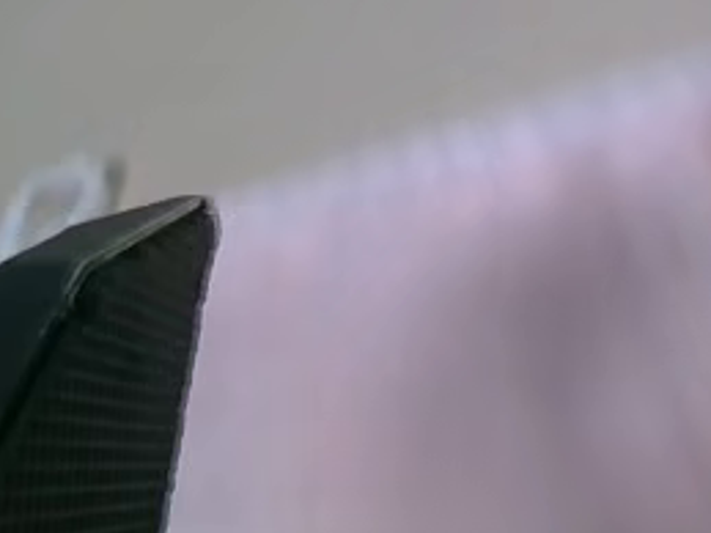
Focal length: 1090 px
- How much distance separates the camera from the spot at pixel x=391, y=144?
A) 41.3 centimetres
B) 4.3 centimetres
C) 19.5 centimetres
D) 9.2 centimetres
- C
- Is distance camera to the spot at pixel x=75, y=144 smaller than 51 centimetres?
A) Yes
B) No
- A
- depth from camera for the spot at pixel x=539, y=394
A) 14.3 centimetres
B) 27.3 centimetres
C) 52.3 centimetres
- A
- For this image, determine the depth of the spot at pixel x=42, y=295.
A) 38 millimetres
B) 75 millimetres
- B
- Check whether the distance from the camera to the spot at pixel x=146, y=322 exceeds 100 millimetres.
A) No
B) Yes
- A
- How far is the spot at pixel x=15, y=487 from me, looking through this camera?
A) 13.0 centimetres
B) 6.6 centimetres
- B
